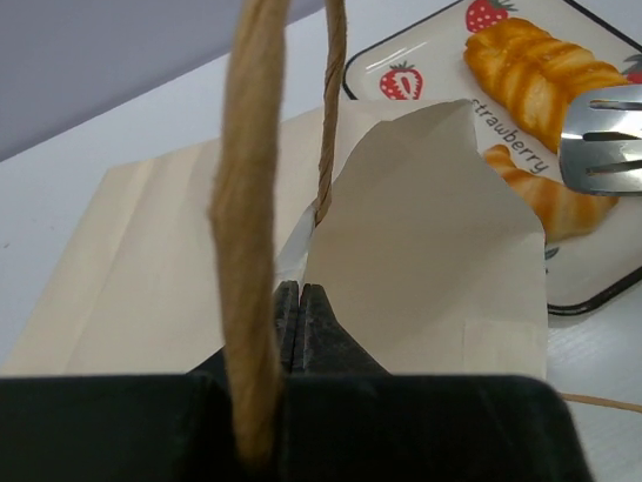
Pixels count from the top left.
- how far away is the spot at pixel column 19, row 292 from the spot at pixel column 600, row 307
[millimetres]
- around 541mm
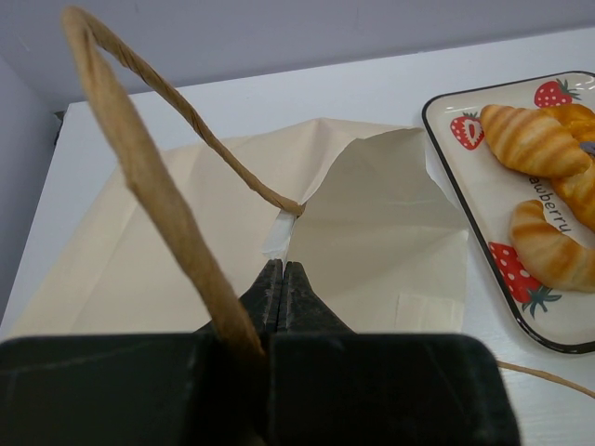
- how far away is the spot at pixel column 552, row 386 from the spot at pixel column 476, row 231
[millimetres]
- around 163mm
